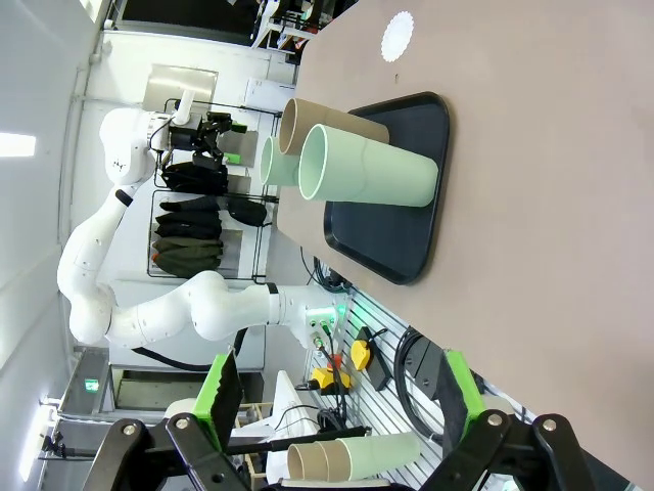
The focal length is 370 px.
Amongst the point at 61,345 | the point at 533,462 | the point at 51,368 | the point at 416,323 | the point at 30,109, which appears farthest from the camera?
the point at 61,345

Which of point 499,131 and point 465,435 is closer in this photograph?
point 465,435

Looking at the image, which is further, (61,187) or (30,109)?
(61,187)

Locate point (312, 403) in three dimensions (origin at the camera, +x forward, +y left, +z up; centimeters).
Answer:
(110.3, 4.9, -46.2)

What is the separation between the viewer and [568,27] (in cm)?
25.6

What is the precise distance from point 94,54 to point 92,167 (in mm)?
1338

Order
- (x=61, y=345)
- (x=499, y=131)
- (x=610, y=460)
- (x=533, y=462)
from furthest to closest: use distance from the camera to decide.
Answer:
(x=61, y=345) → (x=499, y=131) → (x=610, y=460) → (x=533, y=462)

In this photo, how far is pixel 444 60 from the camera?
437mm

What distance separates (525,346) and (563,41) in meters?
0.301

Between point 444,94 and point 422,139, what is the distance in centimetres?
7.0

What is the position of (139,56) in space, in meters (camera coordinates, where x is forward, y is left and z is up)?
(3.440, 2.157, 2.281)

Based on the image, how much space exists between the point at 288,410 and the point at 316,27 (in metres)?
3.019

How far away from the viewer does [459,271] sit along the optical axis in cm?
41.0

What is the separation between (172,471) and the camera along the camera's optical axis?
4.04 inches

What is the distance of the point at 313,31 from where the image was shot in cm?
283.3

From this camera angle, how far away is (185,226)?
12.483 feet

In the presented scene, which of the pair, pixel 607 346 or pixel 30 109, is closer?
pixel 607 346

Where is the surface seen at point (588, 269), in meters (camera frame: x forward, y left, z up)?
(0.257, -0.217, -0.011)

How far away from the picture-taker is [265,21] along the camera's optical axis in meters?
2.696

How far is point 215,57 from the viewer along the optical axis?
3731 mm

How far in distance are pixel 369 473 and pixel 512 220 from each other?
51.6 centimetres

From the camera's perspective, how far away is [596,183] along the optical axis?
0.820ft

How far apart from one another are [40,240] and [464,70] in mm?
3947
